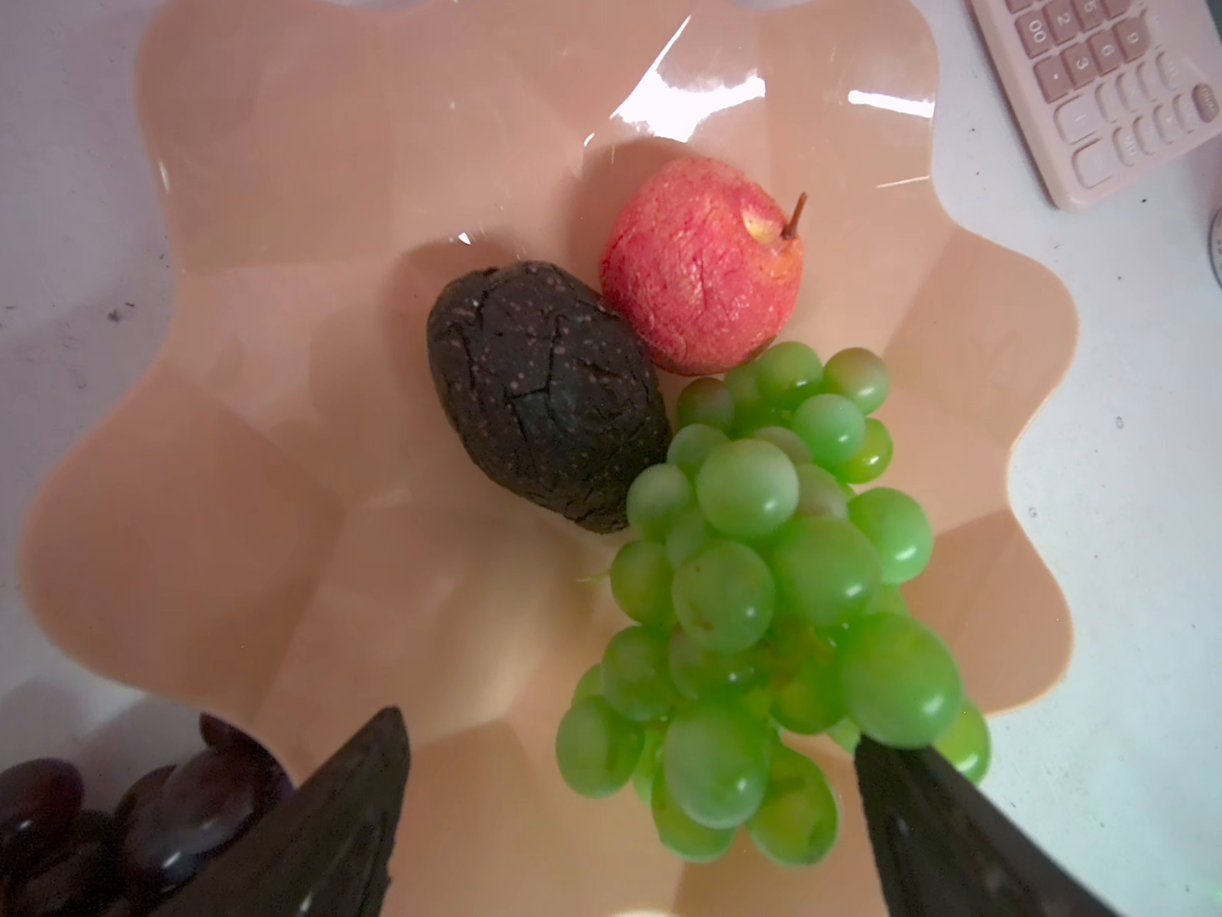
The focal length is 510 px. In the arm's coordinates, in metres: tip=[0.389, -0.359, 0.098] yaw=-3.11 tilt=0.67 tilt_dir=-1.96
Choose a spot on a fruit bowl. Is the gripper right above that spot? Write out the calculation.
Fruit bowl: at (434, 597)
Going straight down, the gripper lands at: (594, 700)
Gap right in the image: about -0.037 m
Gap up in the image: about 0.018 m
Image right, in the arm's axes = (cos(yaw), sin(yaw)) = (cos(-3.11), sin(-3.11)) = (-1.000, -0.032)
Image up, in the arm's axes = (-sin(yaw), cos(yaw)) = (0.032, -1.000)
Move = gap right * image right + gap up * image up = -0.037 * (-1.000, -0.032) + 0.018 * (0.032, -1.000) = (0.038, -0.017) m
Target = tip + move = (0.389, -0.359) + (0.038, -0.017) = (0.427, -0.376) m
Length of the move = sqrt(0.038^2 + (-0.017)^2) = 0.042 m
Lined up (within 0.02 m)? 0.042 >= 0.02, so no
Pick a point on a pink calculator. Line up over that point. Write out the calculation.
Pink calculator: at (1126, 78)
Going straight down, the gripper lands at: (594, 700)
Gap right in the image: about 0.286 m
Gap up in the image: about 0.249 m
Image right, in the arm's axes = (cos(yaw), sin(yaw)) = (cos(-3.11), sin(-3.11)) = (-1.000, -0.032)
Image up, in the arm's axes = (-sin(yaw), cos(yaw)) = (0.032, -1.000)
Move = gap right * image right + gap up * image up = 0.286 * (-1.000, -0.032) + 0.249 * (0.032, -1.000) = (-0.278, -0.258) m
Target = tip + move = (0.389, -0.359) + (-0.278, -0.258) = (0.111, -0.617) m
Length of the move = sqrt((-0.278)^2 + (-0.258)^2) = 0.379 m
Already lined up (within 0.02 m)? 0.379 >= 0.02, so no
